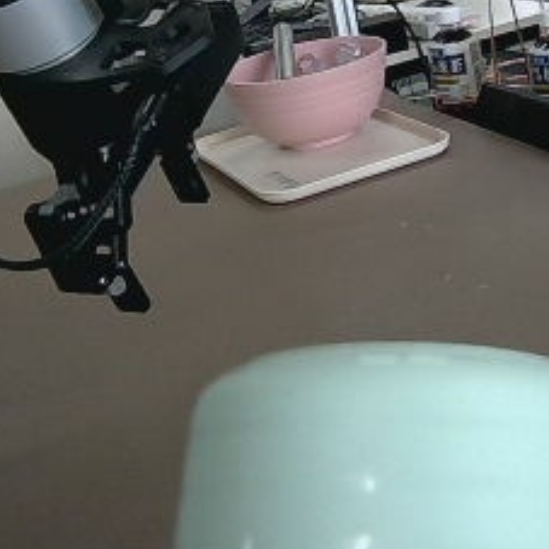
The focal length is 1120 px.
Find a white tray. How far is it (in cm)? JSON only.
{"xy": [279, 175], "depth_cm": 119.6}
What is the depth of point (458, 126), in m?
1.247
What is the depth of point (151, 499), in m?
0.647
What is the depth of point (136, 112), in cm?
54.7
